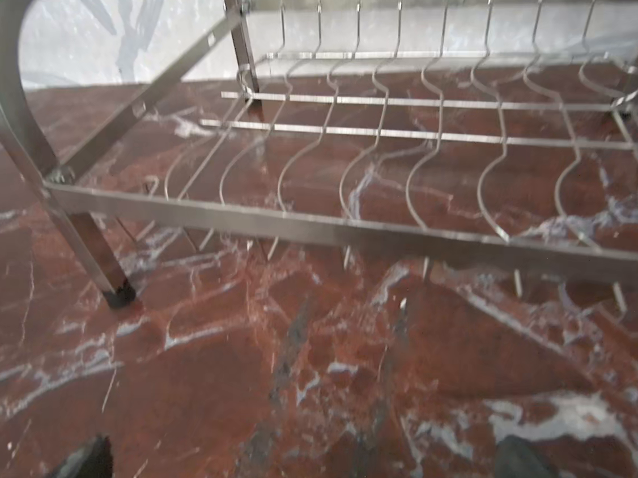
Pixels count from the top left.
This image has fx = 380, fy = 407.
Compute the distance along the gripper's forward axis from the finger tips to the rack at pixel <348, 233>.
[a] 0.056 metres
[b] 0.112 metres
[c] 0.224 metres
[a] 0.056 metres
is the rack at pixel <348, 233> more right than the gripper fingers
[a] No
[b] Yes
[b] Yes
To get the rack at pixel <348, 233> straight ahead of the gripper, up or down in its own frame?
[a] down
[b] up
[b] up
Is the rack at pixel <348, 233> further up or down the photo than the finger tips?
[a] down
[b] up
[b] up
